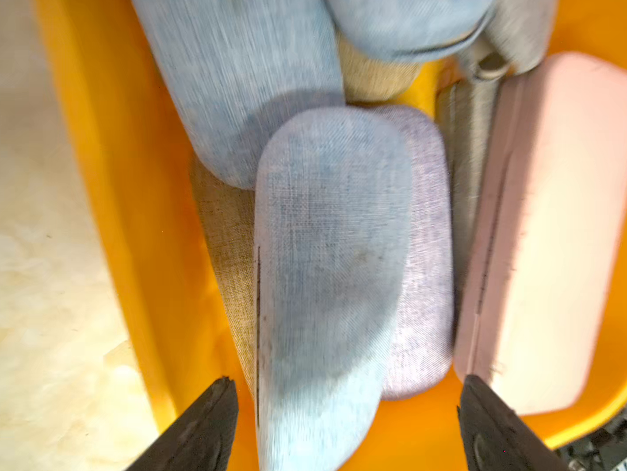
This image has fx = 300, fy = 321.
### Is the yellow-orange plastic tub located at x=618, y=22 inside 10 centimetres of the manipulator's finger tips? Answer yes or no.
No.

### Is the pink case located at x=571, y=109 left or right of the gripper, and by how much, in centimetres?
Right 10.6 centimetres.

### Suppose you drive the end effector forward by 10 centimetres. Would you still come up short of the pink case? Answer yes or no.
No.

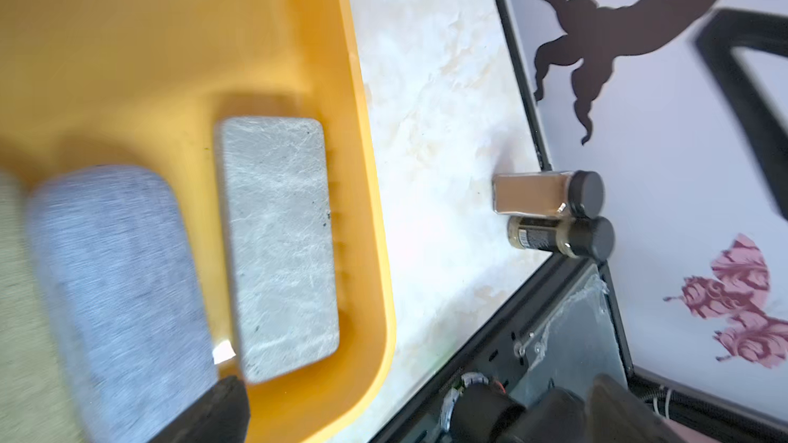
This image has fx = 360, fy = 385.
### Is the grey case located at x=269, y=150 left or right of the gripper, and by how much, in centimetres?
Left 9.3 centimetres.

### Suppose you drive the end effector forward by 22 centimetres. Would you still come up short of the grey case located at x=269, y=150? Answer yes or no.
No.

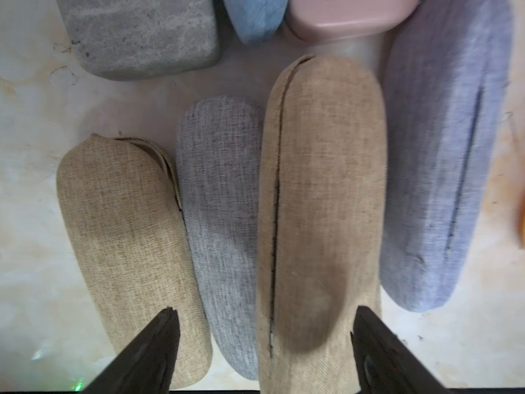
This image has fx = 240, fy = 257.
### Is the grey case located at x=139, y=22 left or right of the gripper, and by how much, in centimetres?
Left 5.2 centimetres.

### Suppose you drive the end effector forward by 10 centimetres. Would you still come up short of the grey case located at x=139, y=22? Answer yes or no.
No.

